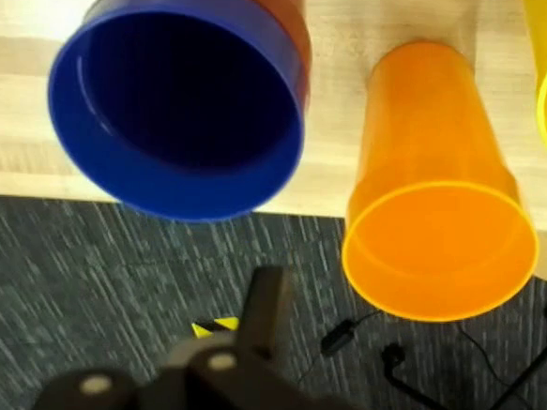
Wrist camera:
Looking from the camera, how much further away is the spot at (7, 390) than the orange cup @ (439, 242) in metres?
2.11 metres.
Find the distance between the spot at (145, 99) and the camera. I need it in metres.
0.30 metres.
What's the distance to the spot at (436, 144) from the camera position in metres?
0.31 metres.
